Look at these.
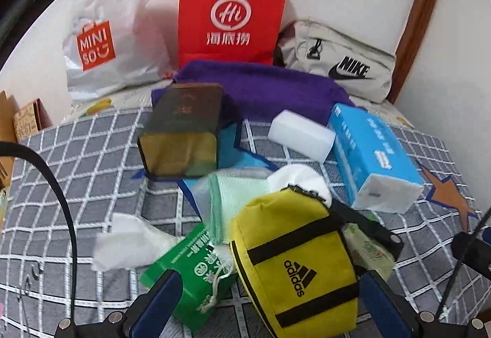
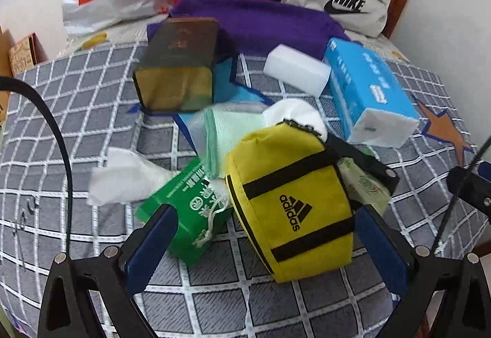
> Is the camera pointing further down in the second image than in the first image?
yes
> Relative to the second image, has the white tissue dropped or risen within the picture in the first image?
dropped
